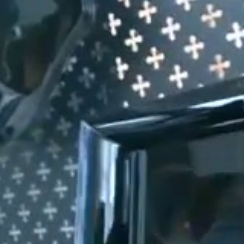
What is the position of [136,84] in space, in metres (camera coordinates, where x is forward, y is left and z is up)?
(0.170, -0.006, 0.012)

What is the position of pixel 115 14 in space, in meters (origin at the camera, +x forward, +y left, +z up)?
(0.175, 0.001, 0.037)

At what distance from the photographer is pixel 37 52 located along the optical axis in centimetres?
18.0

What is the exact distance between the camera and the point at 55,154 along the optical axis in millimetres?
197

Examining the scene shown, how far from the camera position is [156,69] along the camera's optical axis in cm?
16.4

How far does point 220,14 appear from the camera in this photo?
148mm

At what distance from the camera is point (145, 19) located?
0.546 feet

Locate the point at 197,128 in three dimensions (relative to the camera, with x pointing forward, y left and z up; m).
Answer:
(0.118, -0.018, -0.002)

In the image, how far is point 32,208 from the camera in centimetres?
20.7

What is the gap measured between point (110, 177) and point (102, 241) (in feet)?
0.054

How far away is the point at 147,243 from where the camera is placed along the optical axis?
12.5cm

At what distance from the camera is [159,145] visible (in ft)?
0.410

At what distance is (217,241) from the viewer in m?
0.083
